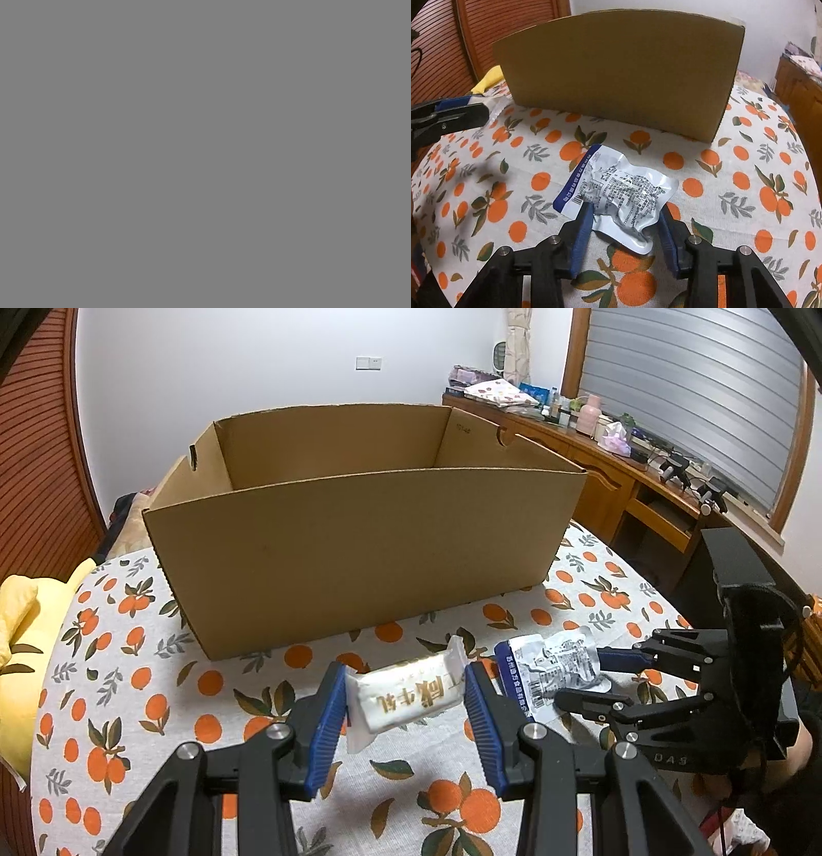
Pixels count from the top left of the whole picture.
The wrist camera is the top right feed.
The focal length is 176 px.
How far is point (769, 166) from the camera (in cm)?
14.5
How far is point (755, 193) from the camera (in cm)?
12.7
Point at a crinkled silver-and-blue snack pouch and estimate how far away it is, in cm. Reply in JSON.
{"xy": [619, 192], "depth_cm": 11.8}
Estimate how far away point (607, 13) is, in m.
0.10
